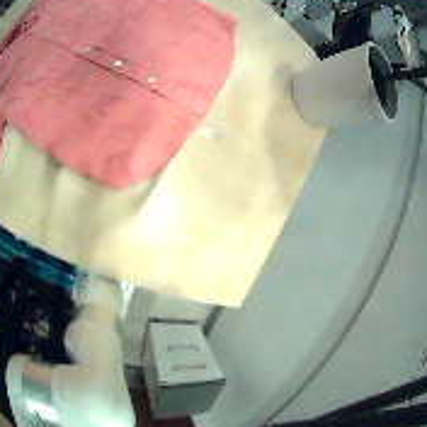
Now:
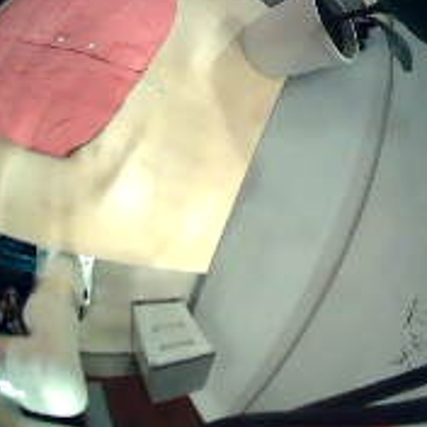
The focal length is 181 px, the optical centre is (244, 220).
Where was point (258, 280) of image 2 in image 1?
[279, 313]
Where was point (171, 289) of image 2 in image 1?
[189, 312]
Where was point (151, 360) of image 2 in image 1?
[162, 379]
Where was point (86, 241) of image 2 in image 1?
[134, 272]
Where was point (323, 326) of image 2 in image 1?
[341, 363]
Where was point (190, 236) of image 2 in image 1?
[229, 272]
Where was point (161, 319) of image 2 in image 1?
[176, 339]
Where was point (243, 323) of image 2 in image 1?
[259, 354]
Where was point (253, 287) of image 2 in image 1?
[273, 319]
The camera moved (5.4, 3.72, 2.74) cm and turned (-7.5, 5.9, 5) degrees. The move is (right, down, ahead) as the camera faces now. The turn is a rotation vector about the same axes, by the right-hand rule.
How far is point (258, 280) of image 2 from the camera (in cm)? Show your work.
In image 1: (279, 313)
Lens distortion: too large to triangulate
Estimated depth ≈ 93.2 cm
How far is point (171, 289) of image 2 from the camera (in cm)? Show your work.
In image 1: (189, 312)
Lens distortion: too large to triangulate
Estimated depth ≈ 126.5 cm
